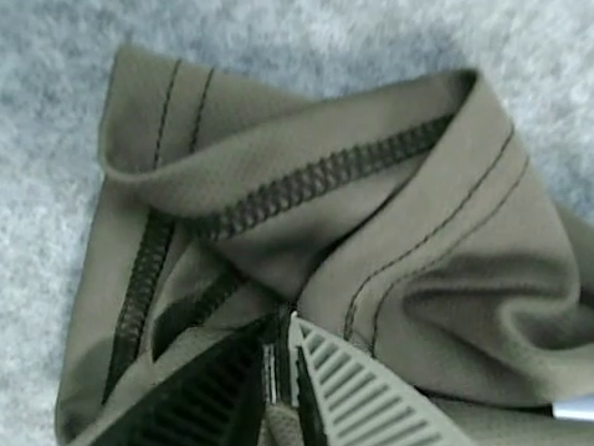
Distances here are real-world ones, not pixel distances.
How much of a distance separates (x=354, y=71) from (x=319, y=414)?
6.7 cm

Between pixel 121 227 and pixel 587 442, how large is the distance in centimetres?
12.2

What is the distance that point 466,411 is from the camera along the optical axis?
0.442 ft

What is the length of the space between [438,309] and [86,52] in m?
0.095

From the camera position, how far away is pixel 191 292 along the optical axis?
13.1 centimetres

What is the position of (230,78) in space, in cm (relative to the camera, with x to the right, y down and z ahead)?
(-1.3, -2.9, 11.6)

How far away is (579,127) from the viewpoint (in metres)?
0.120

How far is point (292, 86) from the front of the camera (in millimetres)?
118

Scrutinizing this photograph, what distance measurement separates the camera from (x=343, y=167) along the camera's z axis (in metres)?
0.118

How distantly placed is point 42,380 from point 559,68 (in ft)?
0.474

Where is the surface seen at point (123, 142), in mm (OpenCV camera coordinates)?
(-37, -17, 121)

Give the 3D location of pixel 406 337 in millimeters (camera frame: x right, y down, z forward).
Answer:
(26, 27, 134)

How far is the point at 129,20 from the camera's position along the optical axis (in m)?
0.113

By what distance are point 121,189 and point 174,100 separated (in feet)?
0.074

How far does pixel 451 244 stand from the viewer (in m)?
0.126

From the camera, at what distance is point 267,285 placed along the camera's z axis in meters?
0.130

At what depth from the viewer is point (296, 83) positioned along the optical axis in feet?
0.386

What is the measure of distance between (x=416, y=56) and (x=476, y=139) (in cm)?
2.1
